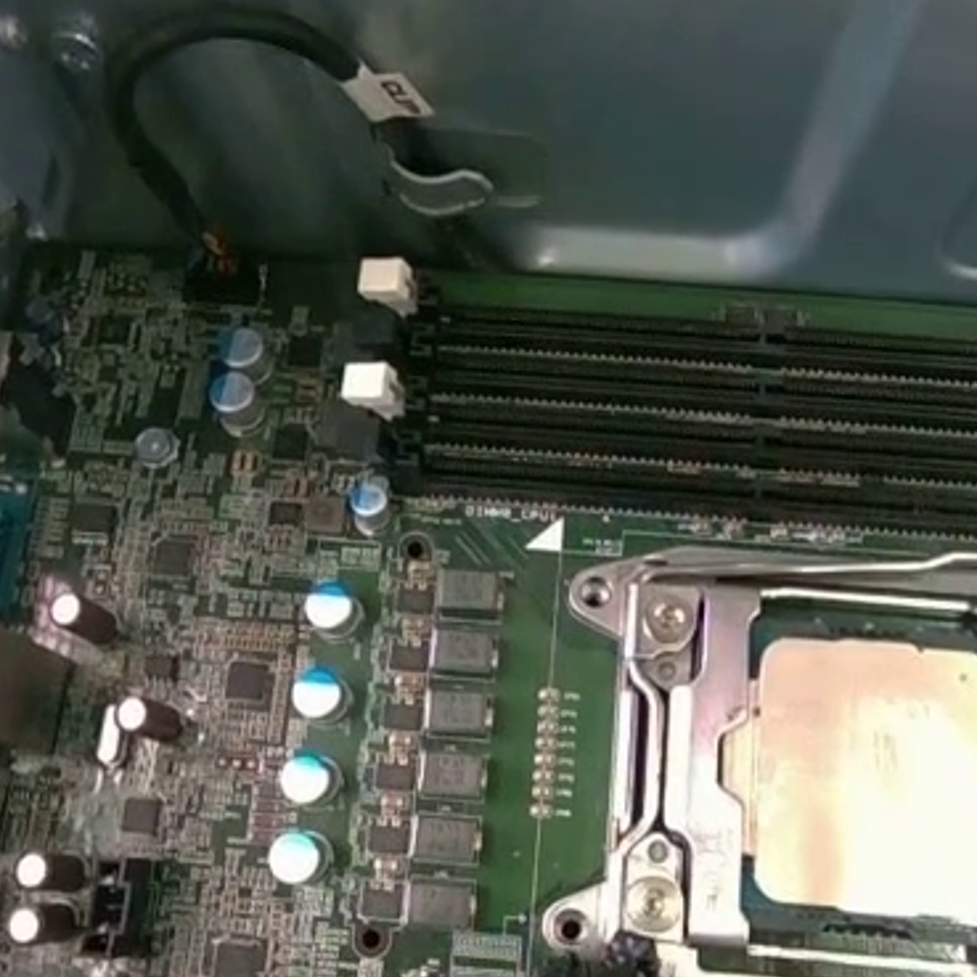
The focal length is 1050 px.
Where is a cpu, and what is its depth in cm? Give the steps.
Position in the image: (869, 774)
Endpoints: (854, 913), (884, 642)
Size in the image = √((884 - 854)² + (913 - 642)²) = 273 px
Actual size ≈ 4.4 cm
Depth = focal length × actual size / size in the image = 1050 × 4.4 / 273 = 16.9 cm
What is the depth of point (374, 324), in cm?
18.2
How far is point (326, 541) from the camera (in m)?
0.189
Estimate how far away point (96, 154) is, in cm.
17.3
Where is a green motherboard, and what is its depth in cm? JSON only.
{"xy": [210, 689], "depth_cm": 18.2}
